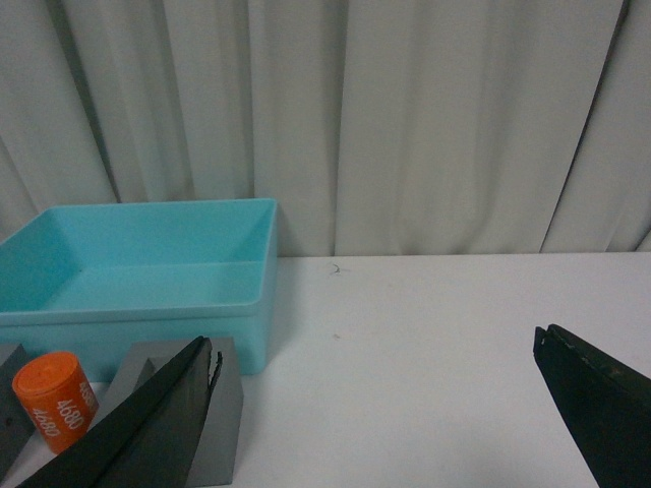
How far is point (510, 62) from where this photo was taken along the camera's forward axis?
1.561 ft

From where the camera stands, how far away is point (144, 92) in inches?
19.07

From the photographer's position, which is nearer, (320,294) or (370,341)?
(370,341)

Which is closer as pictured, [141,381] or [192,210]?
[141,381]

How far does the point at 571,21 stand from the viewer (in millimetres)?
437

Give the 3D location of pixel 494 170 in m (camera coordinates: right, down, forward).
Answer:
(0.230, -0.107, 0.550)

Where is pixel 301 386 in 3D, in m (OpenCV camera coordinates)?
(-0.025, 0.141, 0.413)

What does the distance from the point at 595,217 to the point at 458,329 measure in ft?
0.957

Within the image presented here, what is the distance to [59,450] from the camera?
347 mm

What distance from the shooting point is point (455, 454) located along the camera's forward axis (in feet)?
1.145

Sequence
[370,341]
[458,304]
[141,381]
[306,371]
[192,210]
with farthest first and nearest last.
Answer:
[192,210] → [458,304] → [370,341] → [306,371] → [141,381]

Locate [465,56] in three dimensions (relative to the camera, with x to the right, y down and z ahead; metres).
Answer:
(0.163, -0.227, 0.473)

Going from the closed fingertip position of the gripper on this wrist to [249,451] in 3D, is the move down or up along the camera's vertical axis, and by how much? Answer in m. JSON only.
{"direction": "down", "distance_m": 0.155}

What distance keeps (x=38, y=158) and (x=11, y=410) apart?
0.333m

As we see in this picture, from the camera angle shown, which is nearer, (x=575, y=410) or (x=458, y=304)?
(x=575, y=410)

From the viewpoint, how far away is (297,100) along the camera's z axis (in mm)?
493

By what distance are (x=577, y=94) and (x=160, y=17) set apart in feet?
1.621

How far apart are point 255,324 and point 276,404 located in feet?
0.273

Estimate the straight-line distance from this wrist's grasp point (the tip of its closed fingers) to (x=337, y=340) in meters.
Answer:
0.380

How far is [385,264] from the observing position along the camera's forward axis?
603 millimetres

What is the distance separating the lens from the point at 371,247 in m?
0.618

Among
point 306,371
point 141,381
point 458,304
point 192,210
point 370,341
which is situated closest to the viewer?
point 141,381

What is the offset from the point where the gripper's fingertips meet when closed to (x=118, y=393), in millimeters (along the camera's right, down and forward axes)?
(-164, 87, 202)

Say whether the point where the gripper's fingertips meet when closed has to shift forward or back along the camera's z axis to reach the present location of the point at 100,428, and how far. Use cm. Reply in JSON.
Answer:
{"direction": "back", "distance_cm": 3.1}

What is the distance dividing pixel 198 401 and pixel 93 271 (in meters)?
0.591

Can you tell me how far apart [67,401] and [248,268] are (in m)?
0.299

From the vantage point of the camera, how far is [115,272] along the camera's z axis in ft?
1.928
